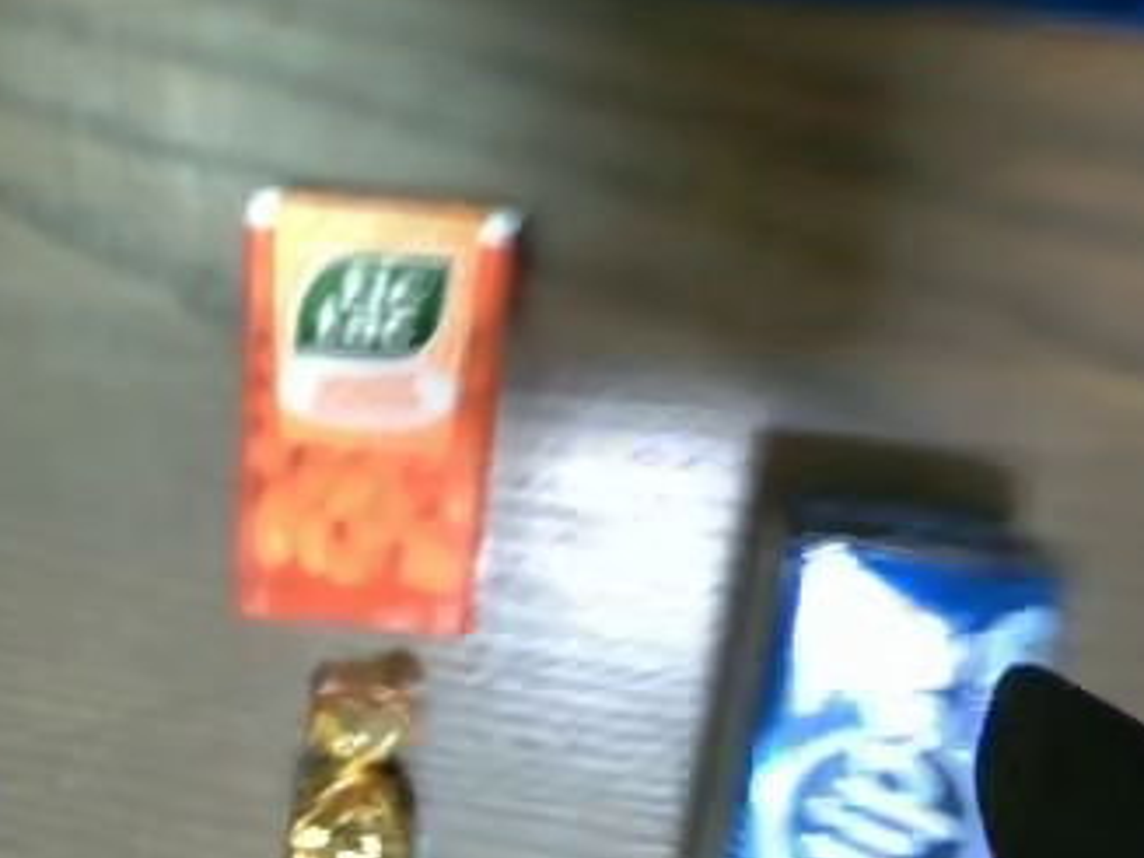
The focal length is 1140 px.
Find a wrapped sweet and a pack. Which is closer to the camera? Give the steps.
Wrapped sweet: at (351, 810), depth ≈ 18.6 cm
Pack: at (851, 730), depth ≈ 15.7 cm
Compare the depths: 15.7 < 18.6
Answer: pack
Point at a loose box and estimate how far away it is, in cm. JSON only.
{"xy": [365, 411], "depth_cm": 16.8}
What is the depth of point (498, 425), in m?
0.18
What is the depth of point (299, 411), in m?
0.17
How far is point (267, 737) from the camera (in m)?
0.19
